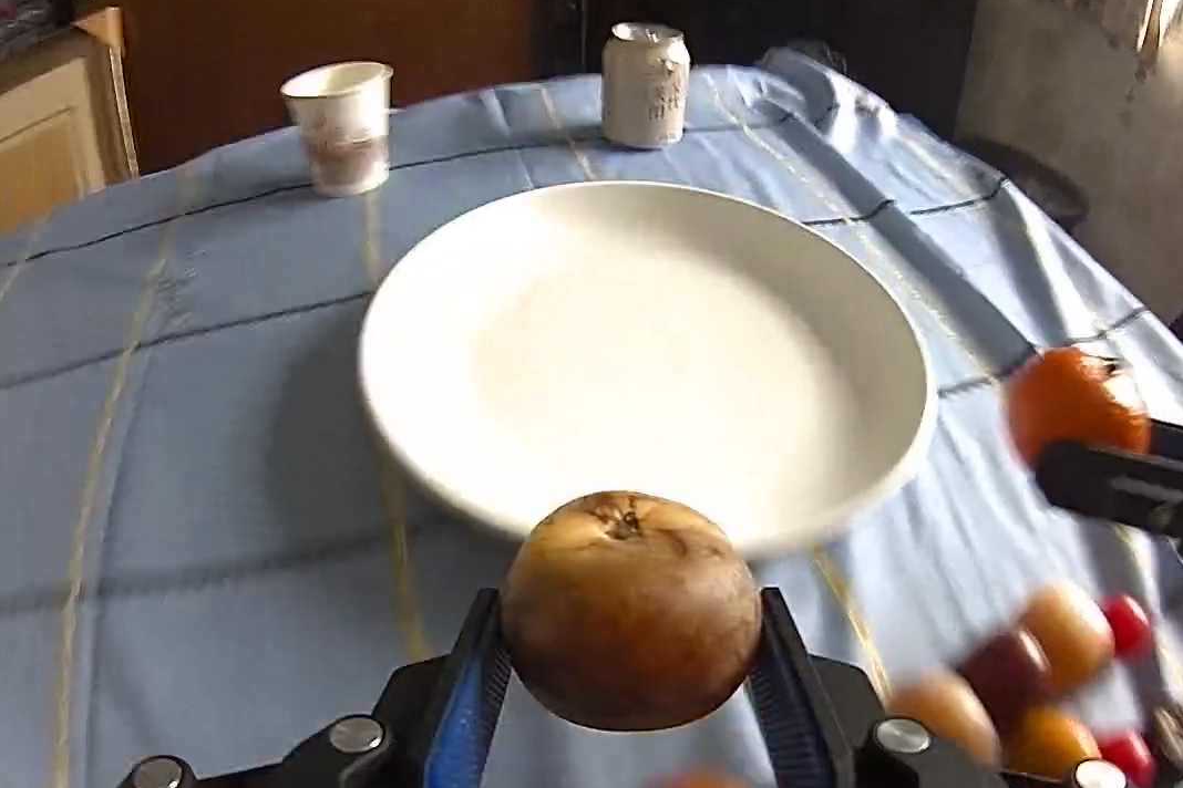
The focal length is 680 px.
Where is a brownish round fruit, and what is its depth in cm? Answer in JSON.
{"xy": [631, 610], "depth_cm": 9.7}
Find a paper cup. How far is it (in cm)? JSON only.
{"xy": [338, 126], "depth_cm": 39.2}
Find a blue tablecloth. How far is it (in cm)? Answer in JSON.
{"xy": [83, 486], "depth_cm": 25.2}
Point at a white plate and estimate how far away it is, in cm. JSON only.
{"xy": [637, 331], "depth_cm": 34.1}
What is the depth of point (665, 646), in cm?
9.6
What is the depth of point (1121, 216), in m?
1.19
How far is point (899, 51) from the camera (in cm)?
128.0
